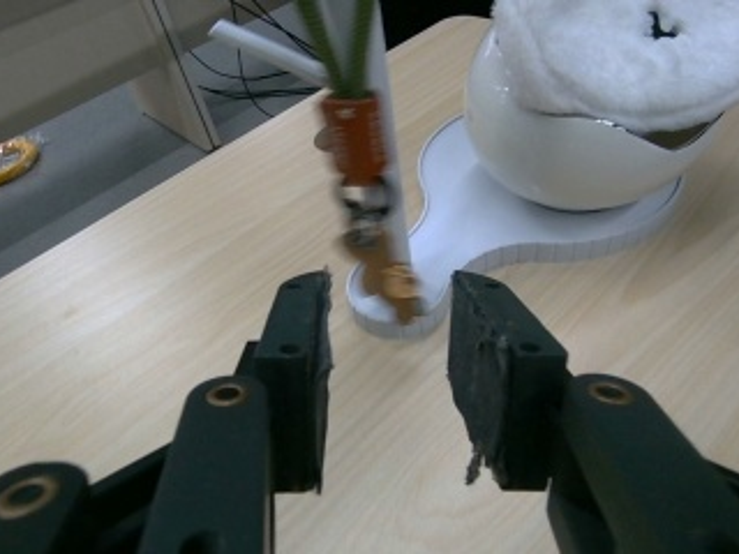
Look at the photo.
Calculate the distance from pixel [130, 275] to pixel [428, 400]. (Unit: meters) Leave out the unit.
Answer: 0.218
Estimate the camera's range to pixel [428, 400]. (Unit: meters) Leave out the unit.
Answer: 0.247
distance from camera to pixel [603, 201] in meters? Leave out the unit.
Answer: 0.269
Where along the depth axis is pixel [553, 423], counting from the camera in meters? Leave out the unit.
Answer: 0.076
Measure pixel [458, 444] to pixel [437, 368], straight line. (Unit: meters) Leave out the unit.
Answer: 0.041
